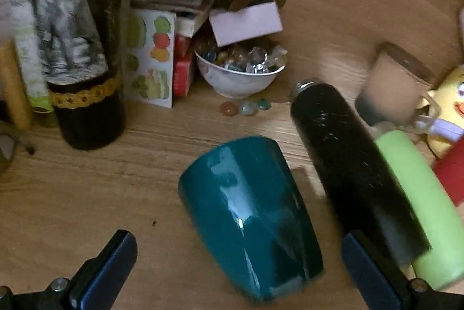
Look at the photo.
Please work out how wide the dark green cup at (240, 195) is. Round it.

Probably around 6 centimetres.

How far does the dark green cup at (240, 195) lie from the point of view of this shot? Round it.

I'd say 13 centimetres.

